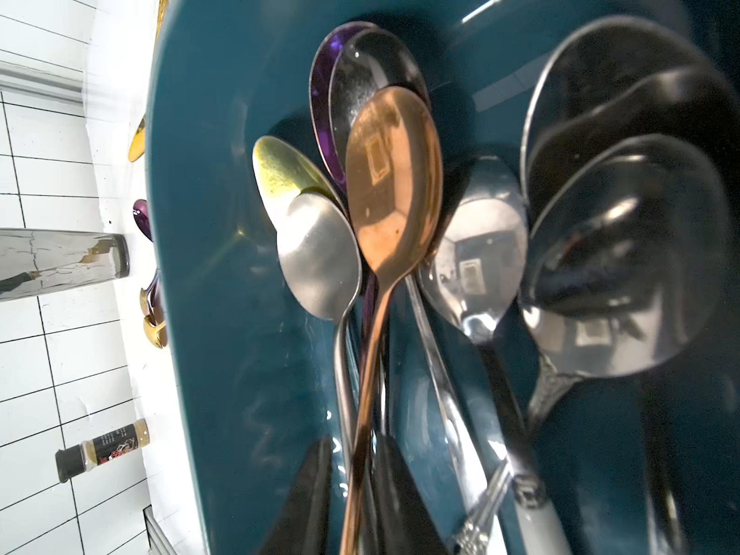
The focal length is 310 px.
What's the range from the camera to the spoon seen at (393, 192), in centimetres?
About 8.9 centimetres

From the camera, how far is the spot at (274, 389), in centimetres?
About 14.2 centimetres

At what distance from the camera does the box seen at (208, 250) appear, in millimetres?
About 126 millimetres

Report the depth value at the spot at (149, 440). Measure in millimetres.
About 468 millimetres

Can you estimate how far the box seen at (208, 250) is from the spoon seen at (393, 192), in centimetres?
About 8.4 centimetres

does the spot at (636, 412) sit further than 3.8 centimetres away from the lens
Yes

